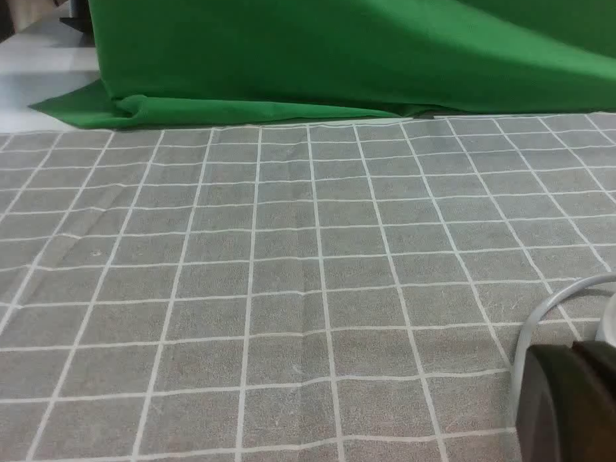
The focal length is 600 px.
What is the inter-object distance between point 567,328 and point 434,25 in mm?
345

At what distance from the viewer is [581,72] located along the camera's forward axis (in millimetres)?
595

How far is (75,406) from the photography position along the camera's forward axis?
0.32 metres

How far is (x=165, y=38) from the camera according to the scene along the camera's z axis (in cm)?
58.7

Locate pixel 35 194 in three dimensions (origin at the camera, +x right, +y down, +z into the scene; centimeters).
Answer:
(-22.2, -3.0, 50.6)

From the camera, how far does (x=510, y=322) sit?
1.148ft

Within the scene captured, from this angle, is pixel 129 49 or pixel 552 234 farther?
pixel 129 49

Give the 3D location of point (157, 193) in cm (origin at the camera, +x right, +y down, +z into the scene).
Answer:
(-12.2, -3.1, 49.7)

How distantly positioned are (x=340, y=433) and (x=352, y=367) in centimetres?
4.3

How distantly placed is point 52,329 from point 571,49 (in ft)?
1.77

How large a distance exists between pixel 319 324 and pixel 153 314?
103 mm

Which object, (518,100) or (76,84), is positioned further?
(76,84)

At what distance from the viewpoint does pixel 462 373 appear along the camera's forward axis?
1.038ft

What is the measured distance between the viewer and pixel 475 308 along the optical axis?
0.36m

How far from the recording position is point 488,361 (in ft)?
1.06

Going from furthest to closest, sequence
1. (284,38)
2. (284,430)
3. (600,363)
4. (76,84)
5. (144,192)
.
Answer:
(76,84), (284,38), (144,192), (284,430), (600,363)

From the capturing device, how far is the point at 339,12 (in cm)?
56.4

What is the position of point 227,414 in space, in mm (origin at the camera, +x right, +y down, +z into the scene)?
(-40, 92, 304)

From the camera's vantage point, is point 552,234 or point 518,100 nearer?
point 552,234

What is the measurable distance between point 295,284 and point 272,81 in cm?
28.7

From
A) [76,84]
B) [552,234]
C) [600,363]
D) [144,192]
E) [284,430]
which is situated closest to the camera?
[600,363]

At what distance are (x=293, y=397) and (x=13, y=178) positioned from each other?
35.5cm

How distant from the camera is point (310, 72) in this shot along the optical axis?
1.962ft
